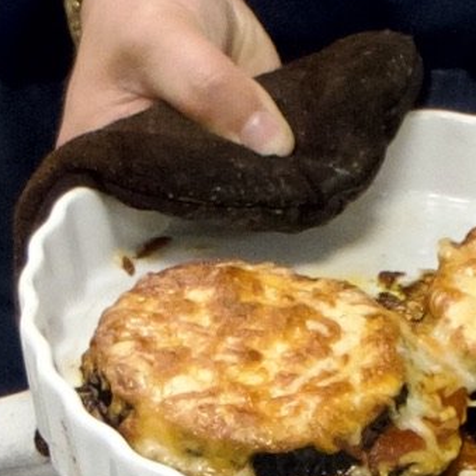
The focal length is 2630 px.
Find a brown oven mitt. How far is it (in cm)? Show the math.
Position in the image: (233, 174)
Opposite edges: (14, 214), (416, 98)
Span in pixels = √((416 - 14)² + (214 - 98)²) = 418 px
Real span ≈ 15.9 cm
Distance = focal length · real span / span in pixels = 2630 · 15.9 / 418 = 100.0 cm
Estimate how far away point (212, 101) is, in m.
0.994
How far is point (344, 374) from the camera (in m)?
0.932
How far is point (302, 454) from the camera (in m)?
0.903
